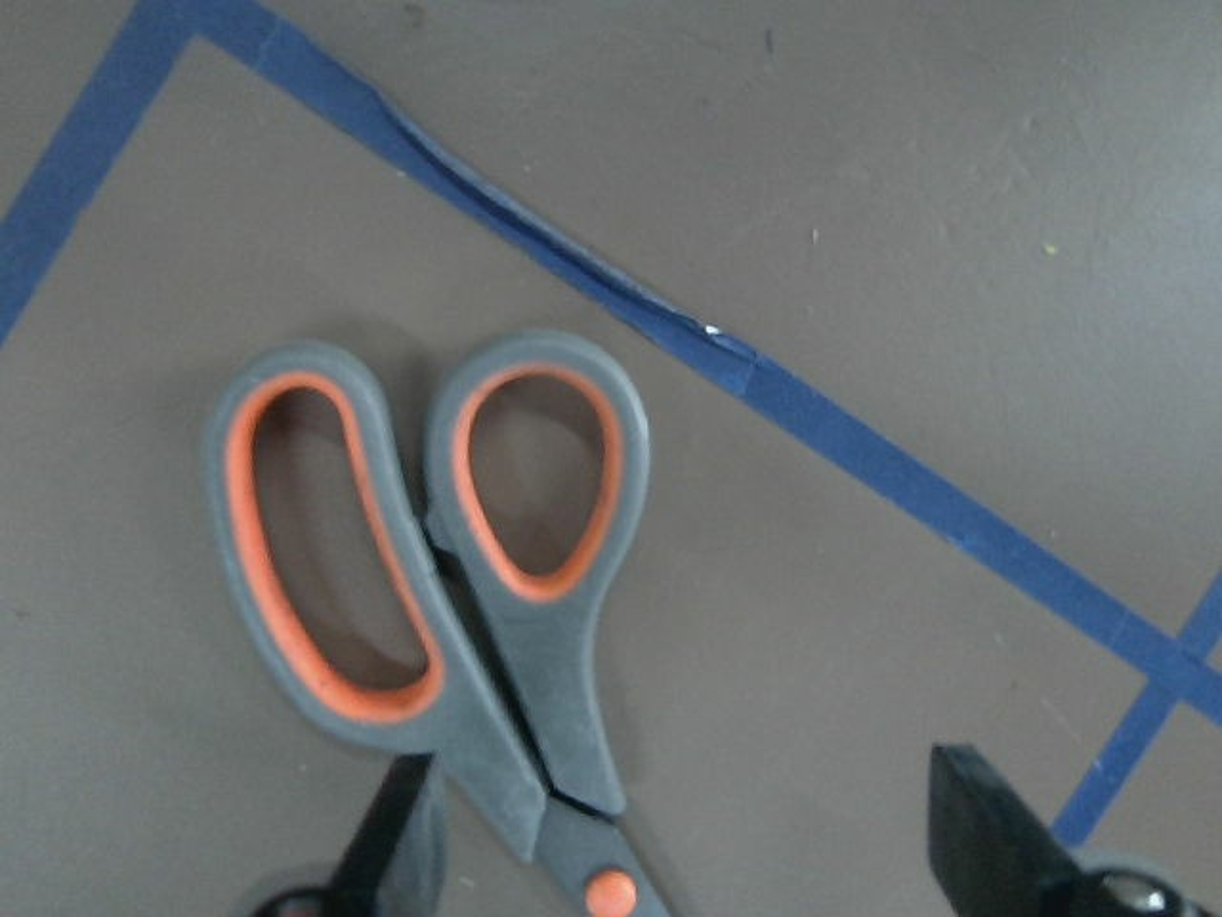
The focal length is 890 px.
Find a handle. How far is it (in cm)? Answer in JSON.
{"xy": [447, 715], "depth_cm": 16.2}
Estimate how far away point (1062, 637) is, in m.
0.191
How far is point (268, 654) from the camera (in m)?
0.160
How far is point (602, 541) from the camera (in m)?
0.167
